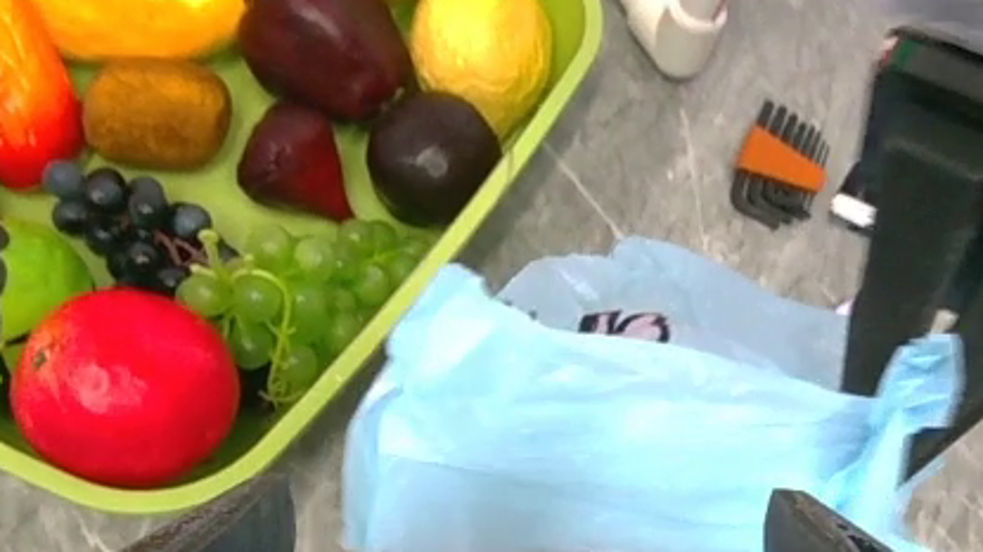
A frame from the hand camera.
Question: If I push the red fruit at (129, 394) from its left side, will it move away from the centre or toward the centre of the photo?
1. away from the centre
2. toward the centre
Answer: 2.

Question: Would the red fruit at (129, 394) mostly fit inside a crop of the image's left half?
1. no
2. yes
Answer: 2.

